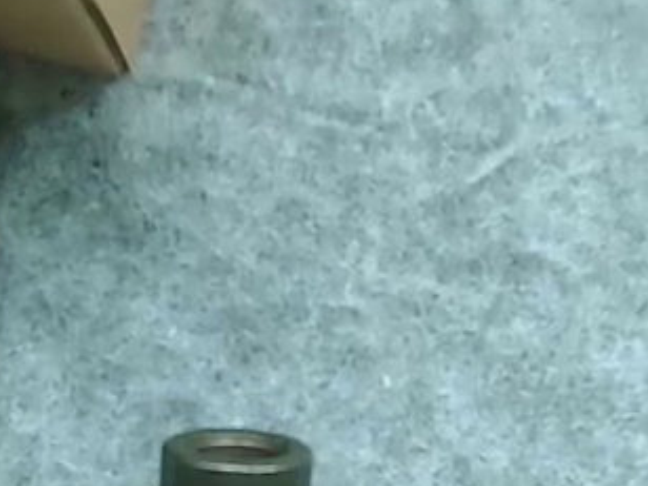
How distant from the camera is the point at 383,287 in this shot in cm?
15.7

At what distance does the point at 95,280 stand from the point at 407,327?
5.2cm

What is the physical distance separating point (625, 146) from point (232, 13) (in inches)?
2.72

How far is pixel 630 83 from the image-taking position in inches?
6.42

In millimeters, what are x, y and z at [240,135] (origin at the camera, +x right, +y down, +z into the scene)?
(-14, -18, 161)

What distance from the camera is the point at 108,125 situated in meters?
0.161

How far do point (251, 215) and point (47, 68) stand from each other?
4.3 centimetres

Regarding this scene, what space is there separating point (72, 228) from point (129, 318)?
18 mm

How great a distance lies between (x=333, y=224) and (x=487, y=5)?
0.044 metres

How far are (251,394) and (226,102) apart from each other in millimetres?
49

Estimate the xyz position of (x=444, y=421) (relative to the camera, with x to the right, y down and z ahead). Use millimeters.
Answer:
(20, 29, 154)

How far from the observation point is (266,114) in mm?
162

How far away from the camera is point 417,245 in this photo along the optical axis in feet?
0.520

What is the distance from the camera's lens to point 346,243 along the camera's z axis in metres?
0.159

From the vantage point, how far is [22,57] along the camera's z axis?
6.40 inches

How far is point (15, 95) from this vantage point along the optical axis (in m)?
0.162

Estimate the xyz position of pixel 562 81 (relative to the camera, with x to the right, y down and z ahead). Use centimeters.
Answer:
(3.9, -2.6, 16.3)

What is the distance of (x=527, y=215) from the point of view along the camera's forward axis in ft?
0.523
